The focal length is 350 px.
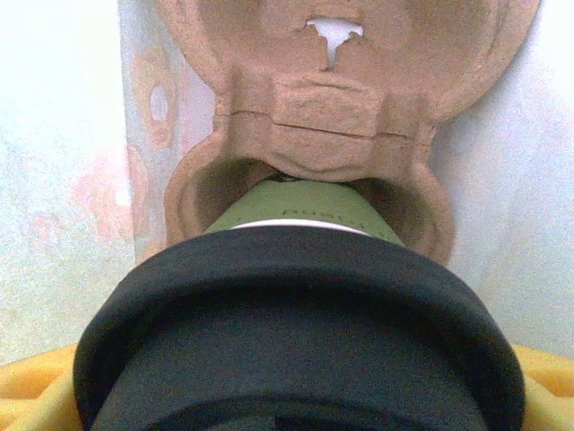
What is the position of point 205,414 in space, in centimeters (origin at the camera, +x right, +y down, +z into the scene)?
(-1.1, 2.6, 4.7)

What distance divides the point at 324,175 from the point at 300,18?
6.4cm

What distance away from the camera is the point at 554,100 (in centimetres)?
13.9

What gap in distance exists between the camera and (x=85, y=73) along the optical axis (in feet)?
0.489

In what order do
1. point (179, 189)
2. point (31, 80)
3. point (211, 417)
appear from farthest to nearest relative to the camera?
point (31, 80) → point (179, 189) → point (211, 417)

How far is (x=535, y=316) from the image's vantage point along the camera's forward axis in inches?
7.14

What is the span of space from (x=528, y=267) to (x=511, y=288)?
1.4 centimetres

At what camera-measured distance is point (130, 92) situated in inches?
5.92

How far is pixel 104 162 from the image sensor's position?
165 mm

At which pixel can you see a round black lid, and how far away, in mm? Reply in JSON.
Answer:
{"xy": [296, 314], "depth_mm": 53}

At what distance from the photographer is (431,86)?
12.7 centimetres

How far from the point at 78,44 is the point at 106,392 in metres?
0.142

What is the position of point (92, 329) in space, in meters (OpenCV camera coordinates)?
(-0.034, 0.019, 0.061)

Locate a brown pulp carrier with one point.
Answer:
[314, 136]

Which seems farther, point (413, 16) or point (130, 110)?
point (130, 110)

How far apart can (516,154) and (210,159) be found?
12.9cm

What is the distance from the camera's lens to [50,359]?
0.243ft

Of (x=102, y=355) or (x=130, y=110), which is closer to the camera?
(x=102, y=355)

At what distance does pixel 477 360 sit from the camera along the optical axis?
0.063 meters

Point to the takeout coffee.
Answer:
(296, 215)
